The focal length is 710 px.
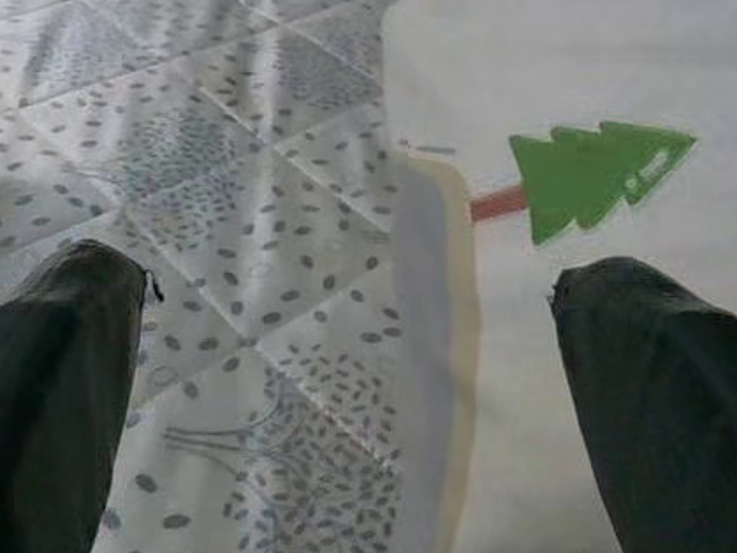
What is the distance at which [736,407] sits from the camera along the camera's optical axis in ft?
0.229

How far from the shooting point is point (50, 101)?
0.381 meters

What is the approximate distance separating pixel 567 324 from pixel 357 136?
31.3 cm

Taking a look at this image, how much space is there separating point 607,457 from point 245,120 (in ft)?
1.108

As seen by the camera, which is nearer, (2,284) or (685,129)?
(685,129)

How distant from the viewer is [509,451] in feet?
0.598

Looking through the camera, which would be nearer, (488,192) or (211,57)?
(488,192)

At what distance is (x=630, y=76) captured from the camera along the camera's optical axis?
21.4 cm

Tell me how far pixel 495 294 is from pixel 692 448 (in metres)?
0.124

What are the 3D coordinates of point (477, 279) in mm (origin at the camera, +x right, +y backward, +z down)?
(30, -204, 1)

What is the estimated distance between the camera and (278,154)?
381 mm

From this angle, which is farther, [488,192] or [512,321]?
[488,192]

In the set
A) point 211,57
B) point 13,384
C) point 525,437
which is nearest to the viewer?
point 13,384

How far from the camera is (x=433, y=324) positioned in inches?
8.42

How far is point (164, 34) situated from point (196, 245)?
0.640 feet

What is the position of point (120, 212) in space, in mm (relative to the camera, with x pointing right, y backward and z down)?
(-118, -329, -30)

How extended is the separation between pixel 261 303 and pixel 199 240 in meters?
0.047

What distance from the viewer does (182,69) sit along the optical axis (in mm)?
421

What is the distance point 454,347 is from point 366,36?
0.336 meters

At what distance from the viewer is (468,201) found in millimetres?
221

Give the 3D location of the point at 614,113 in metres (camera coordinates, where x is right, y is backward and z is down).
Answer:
(0.070, -0.209, -0.046)

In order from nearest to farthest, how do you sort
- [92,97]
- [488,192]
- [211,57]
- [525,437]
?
[525,437]
[488,192]
[92,97]
[211,57]

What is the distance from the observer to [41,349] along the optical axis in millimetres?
66
